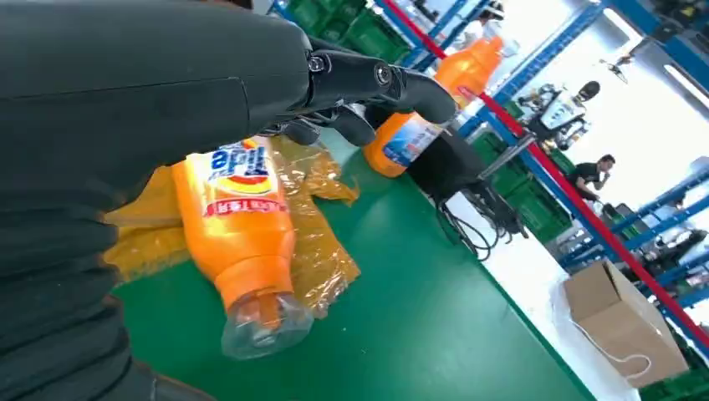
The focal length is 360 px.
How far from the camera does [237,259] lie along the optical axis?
10.06 inches

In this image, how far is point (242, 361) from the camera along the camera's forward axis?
0.884ft

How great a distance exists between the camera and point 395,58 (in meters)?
2.27
